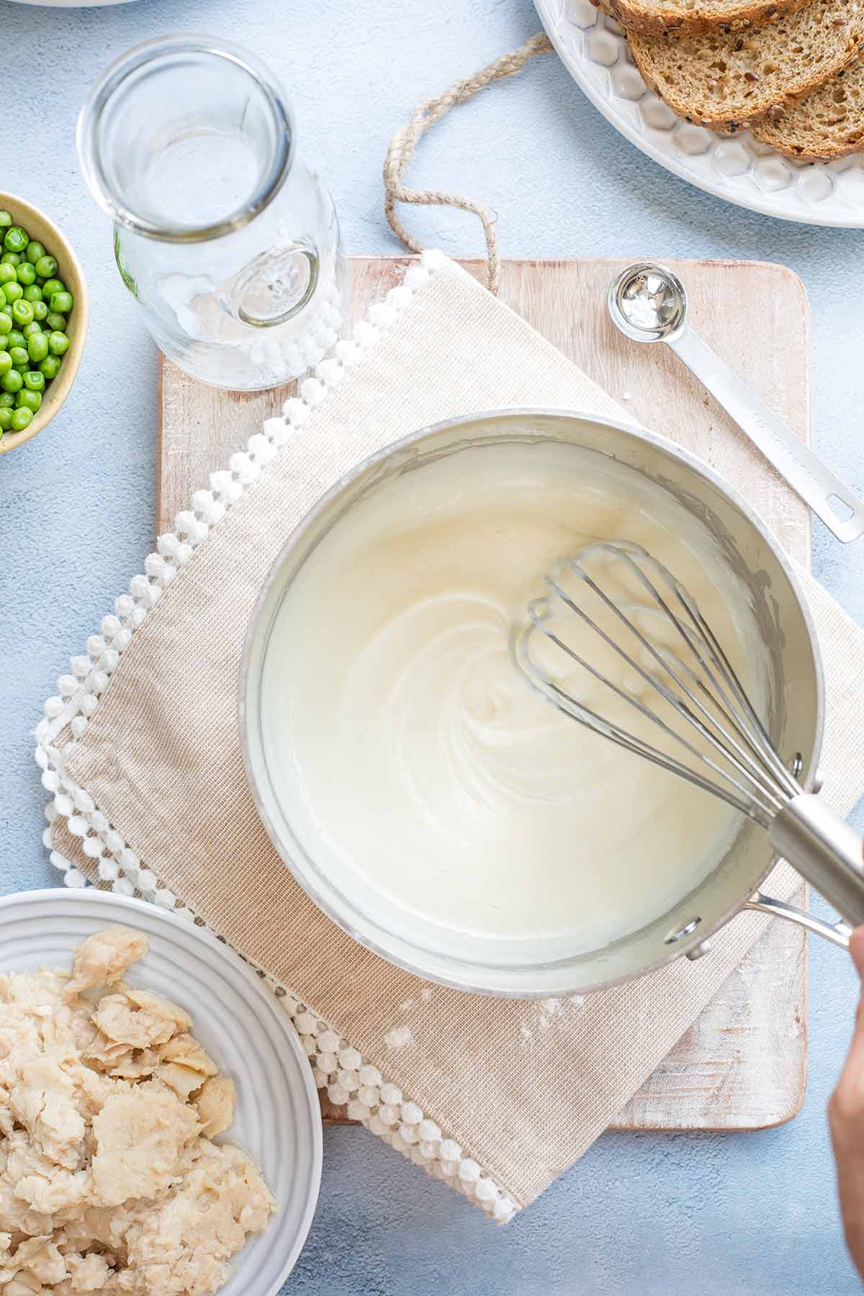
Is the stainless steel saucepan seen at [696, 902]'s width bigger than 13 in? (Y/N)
N
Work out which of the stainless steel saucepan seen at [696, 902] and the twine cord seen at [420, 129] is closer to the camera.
stainless steel saucepan
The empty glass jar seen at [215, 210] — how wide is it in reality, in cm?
7.4
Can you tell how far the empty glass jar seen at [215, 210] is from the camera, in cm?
65.8
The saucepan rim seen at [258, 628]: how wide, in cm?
18.3
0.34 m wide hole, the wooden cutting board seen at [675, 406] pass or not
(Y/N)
Y
